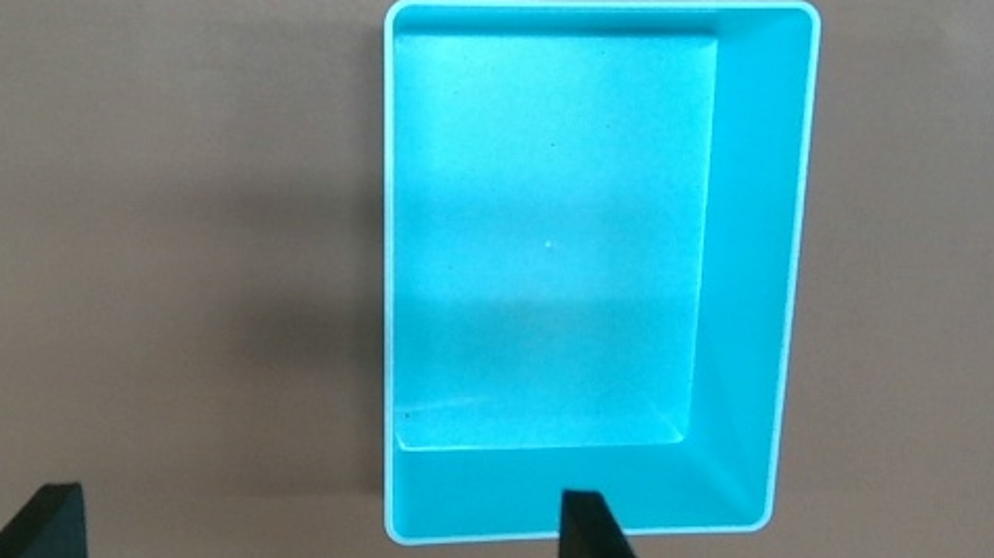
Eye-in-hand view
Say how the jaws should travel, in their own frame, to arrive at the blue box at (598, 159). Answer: The fingertips will meet the blue box at (598, 159) after a gripper-frame move of 6.4 in right, 2.1 in up and 15.6 in forward.
